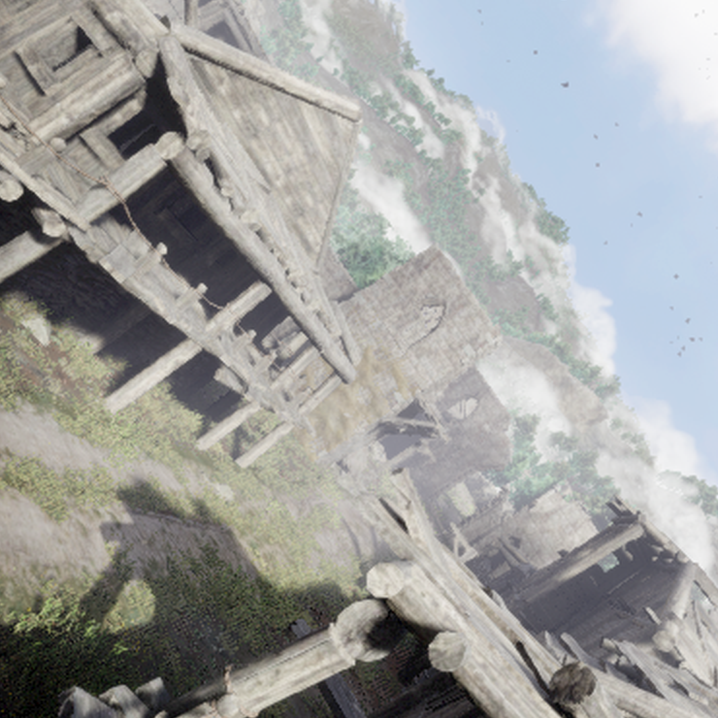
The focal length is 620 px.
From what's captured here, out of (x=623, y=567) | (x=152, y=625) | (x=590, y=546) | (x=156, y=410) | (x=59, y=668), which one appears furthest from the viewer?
(x=623, y=567)

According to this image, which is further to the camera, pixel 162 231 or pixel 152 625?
pixel 162 231

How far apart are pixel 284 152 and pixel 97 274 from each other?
207 inches

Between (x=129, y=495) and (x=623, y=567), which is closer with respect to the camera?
(x=129, y=495)

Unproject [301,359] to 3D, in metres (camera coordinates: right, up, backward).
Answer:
(-1.62, -0.09, -19.19)

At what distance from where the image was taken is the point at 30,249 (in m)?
11.1

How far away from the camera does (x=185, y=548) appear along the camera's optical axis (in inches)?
533

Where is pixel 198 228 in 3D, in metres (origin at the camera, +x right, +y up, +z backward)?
(-3.72, 3.07, -15.87)

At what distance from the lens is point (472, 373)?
54.9m

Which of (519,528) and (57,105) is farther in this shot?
(519,528)

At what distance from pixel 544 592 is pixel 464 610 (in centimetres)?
1720

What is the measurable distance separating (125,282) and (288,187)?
597 centimetres

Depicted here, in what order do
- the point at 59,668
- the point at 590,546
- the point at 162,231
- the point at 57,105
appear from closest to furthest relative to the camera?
the point at 59,668, the point at 57,105, the point at 162,231, the point at 590,546

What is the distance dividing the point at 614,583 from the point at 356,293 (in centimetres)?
1844

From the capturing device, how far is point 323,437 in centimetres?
3087

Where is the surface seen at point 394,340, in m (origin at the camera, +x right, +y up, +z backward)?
(1.95, 0.84, -31.36)

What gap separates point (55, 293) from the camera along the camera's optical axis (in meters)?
15.0

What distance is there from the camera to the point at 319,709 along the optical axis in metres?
14.3

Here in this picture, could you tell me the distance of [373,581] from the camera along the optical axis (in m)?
5.16

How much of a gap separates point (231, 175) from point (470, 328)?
65.2ft

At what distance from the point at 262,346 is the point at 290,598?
9.30 meters

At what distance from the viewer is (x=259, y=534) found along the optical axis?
18069mm

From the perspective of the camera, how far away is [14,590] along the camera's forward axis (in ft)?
27.6
